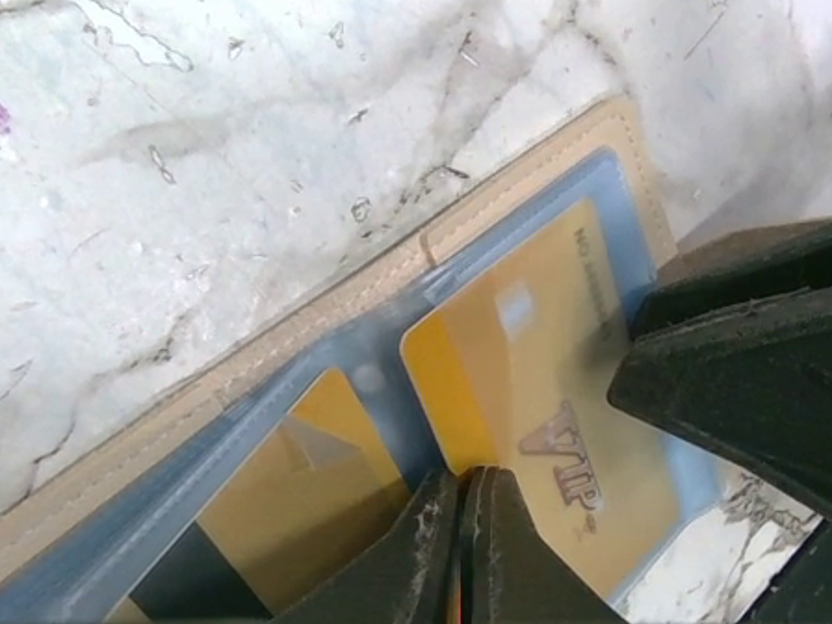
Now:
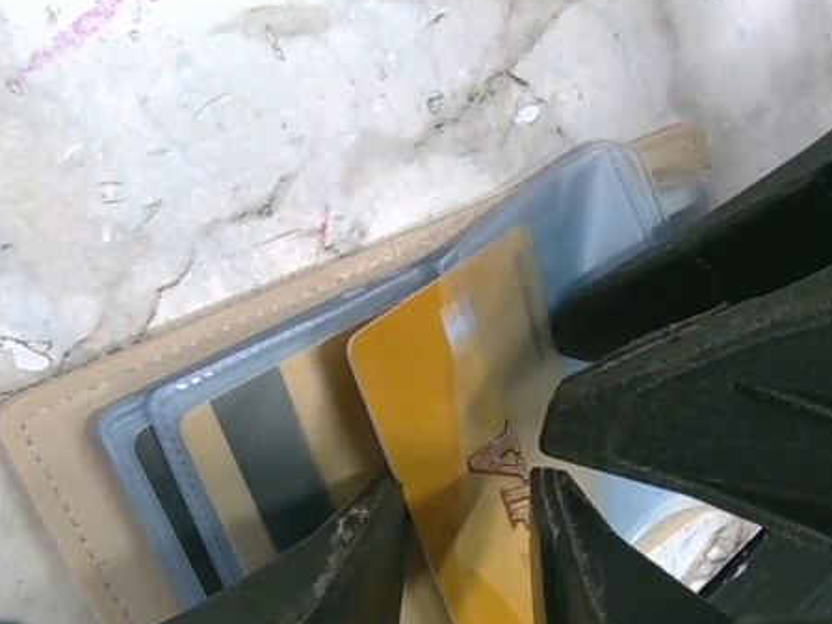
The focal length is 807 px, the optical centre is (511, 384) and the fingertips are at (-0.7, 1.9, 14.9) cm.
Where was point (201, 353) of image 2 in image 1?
[83, 511]
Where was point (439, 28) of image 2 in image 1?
[361, 127]
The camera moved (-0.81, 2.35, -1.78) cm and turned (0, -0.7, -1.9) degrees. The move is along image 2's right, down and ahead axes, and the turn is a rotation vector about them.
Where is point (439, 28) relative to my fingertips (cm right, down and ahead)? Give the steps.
In image 1: (361, 127)
Lens distortion: small
With the camera's turn undone = (361, 127) rotated by (0, 0.7, 1.9) degrees = (380, 123)
Parallax in y = 123 - 28 = 95 px
Pixels from centre = 123 - 384 = -261 px
Depth = (focal length · move down - pixels from centre · move ahead) / parallax = (807 · 2.35 - (-261) · (-1.78)) / 95 = (1896.45 - 464.58) / 95 = 1431.87 / 95 = 15.1 cm
Right of the camera = (x - centre x) · depth / focal length = (439 - 511) · 15.1 / 807 = -1.3 cm
Down from the camera = (y - centre y) · depth / focal length = (28 - 384) · 15.1 / 807 = -6.7 cm
Offset = (right, down, depth) - fingertips = (-1.3, -6.7, 15.1) - (-0.7, 1.9, 14.9) = (-0.6, -8.6, 0.2) cm
Between the fingers? no
